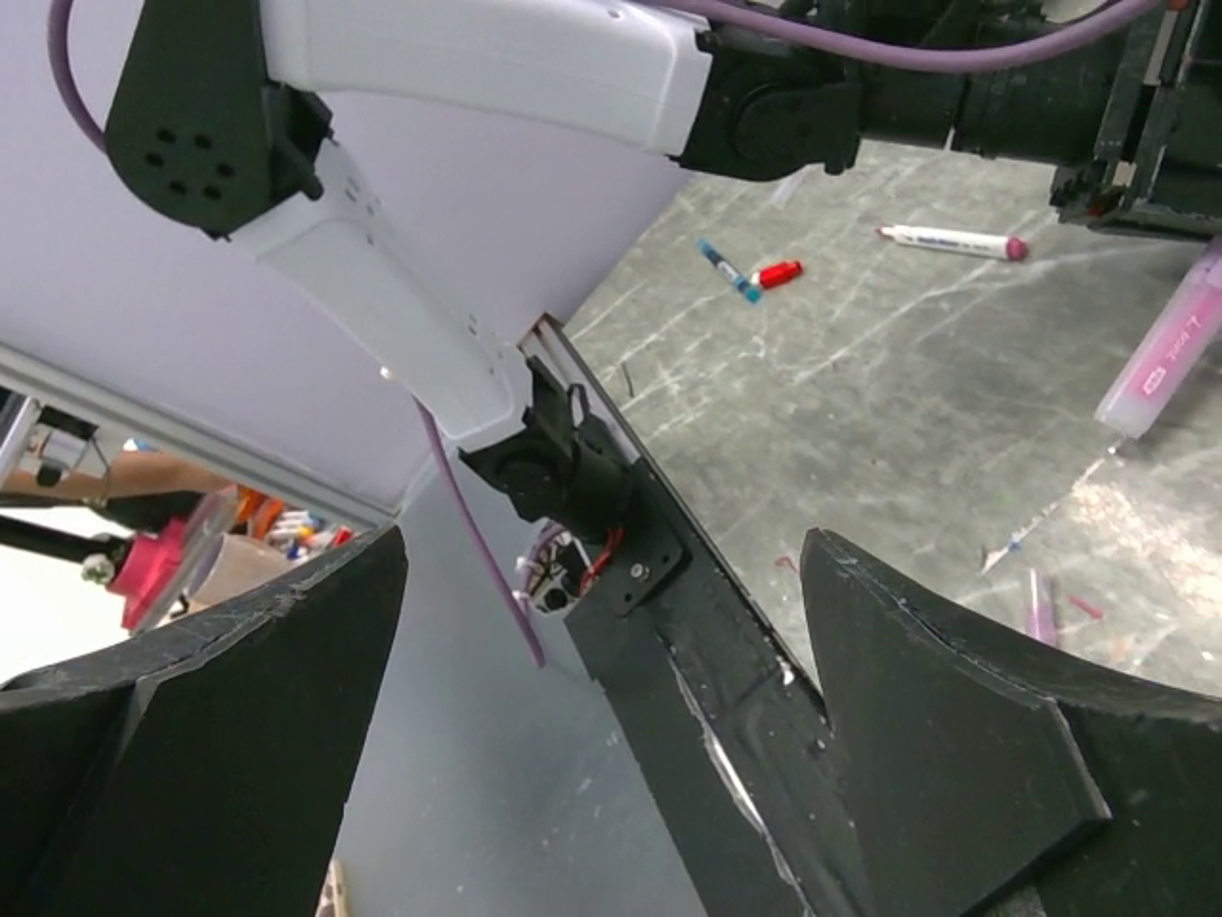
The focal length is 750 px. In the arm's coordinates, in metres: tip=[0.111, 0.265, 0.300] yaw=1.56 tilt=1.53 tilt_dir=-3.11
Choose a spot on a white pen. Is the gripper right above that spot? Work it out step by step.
White pen: at (944, 239)
Where the gripper would land: (1071, 798)
Error right in the picture: about 0.034 m, after correcting for the viewing angle (in raw pixels, the point is left of the landing spot)
Error up in the picture: about 0.334 m
Picture right, in the arm's axes = (cos(yaw), sin(yaw)) = (cos(1.56), sin(1.56)) = (0.011, 1.000)
Picture up, in the arm's axes = (-sin(yaw), cos(yaw)) = (-1.000, 0.011)
Move = error right * picture right + error up * picture up = 0.034 * (0.011, 1.000) + 0.334 * (-1.000, 0.011) = (-0.334, 0.038) m
New position = tip + move = (0.111, 0.265) + (-0.334, 0.038) = (-0.223, 0.303) m
Distance to move = sqrt((-0.334)^2 + 0.038^2) = 0.336 m
Lined up (within 0.02 m)? 0.336 >= 0.02, so no
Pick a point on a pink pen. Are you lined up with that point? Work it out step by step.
Pink pen: at (1190, 319)
Where the gripper would land: (1071, 798)
Error right in the picture: about 0.123 m
Error up in the picture: about 0.184 m
Picture right, in the arm's axes = (cos(yaw), sin(yaw)) = (cos(1.56), sin(1.56)) = (0.011, 1.000)
Picture up, in the arm's axes = (-sin(yaw), cos(yaw)) = (-1.000, 0.011)
Move = error right * picture right + error up * picture up = 0.123 * (0.011, 1.000) + 0.184 * (-1.000, 0.011) = (-0.183, 0.125) m
New position = tip + move = (0.111, 0.265) + (-0.183, 0.125) = (-0.072, 0.390) m
Distance to move = sqrt((-0.183)^2 + 0.125^2) = 0.222 m
Lined up (within 0.02 m)? 0.222 >= 0.02, so no
